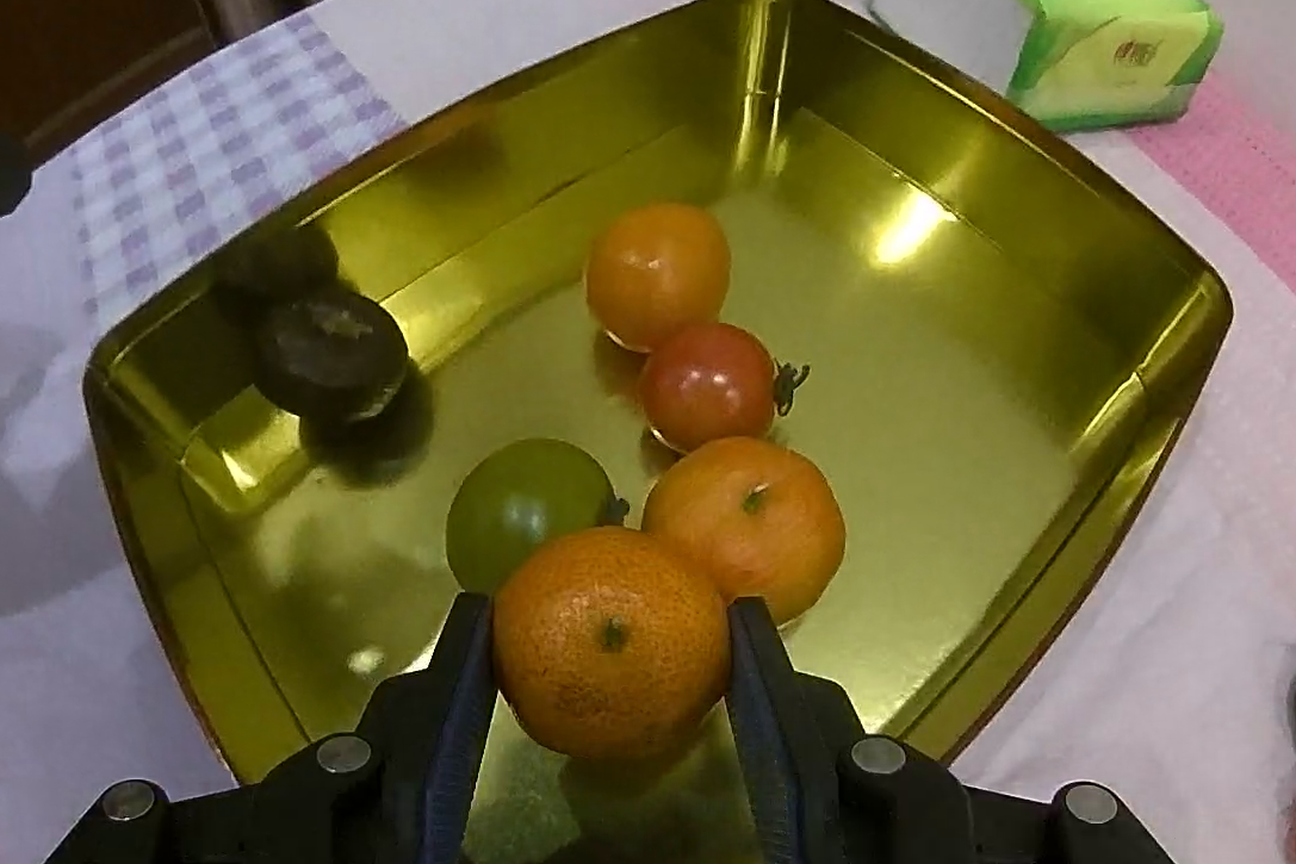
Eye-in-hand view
**Question:** For a person facing the camera, which one is on their right, the dark fruit at (328, 346) or the green fruit at (533, 491)?
**Answer:** the dark fruit

**Question:** Which of the dark fruit at (328, 346) or the green fruit at (533, 491) would come nearer the other if slid leftward in the camera's view?
**Answer:** the green fruit

